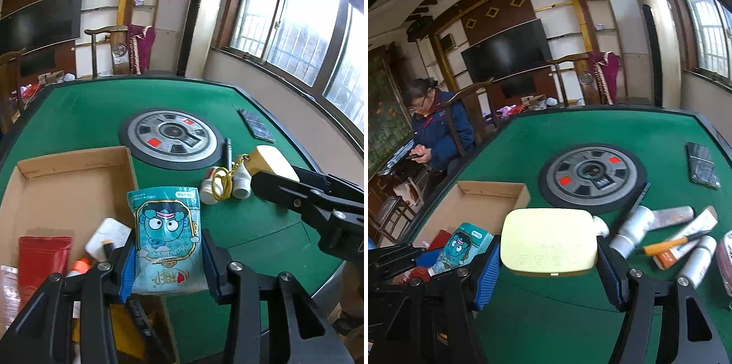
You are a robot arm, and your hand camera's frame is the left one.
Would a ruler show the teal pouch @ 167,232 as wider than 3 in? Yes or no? No
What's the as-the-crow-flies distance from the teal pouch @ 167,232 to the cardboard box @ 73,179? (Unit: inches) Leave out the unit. 8.4
